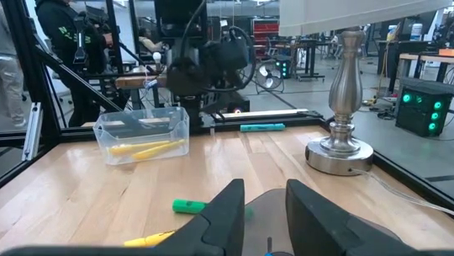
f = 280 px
**Question:** From the camera's perspective, does the yellow marker at pixel 147,240 sit right or left of the hand?
**Answer:** left

**Question:** Gripper should approach the yellow marker at pixel 147,240. Up or down in the image?
**Answer:** down

